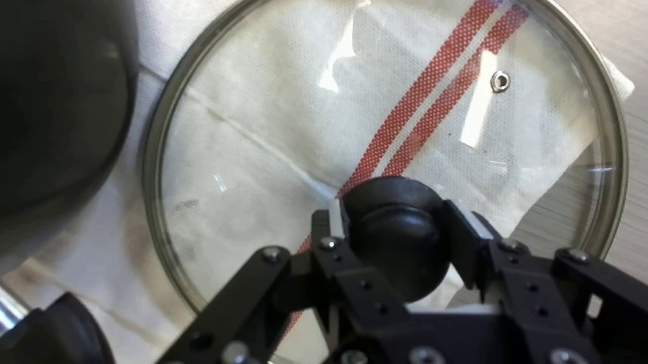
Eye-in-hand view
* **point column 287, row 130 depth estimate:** 7.4 in
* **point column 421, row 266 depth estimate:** 5.7 in
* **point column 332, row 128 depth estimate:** 7.3 in
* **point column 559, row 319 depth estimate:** 3.4 in
